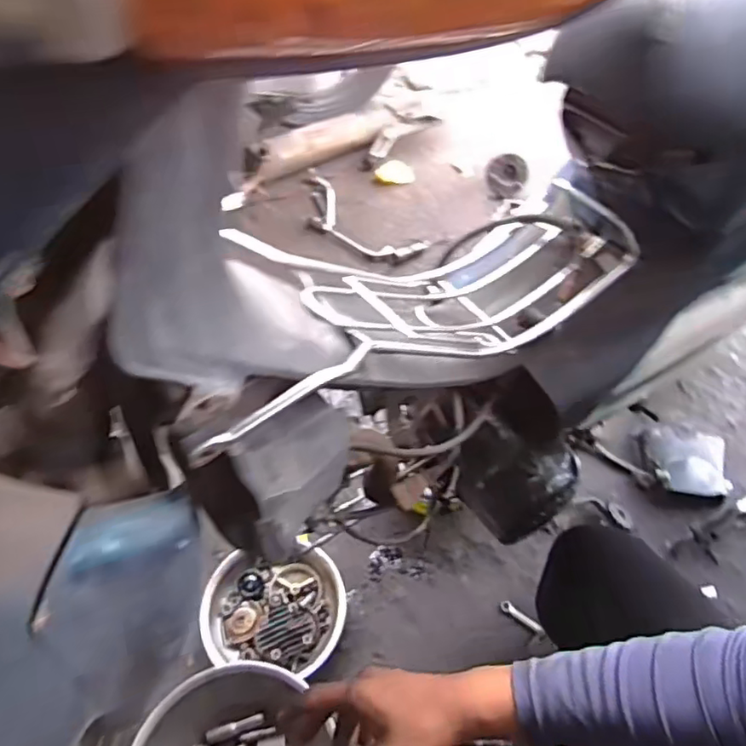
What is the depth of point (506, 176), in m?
1.553
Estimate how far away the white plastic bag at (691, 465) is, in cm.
106.2
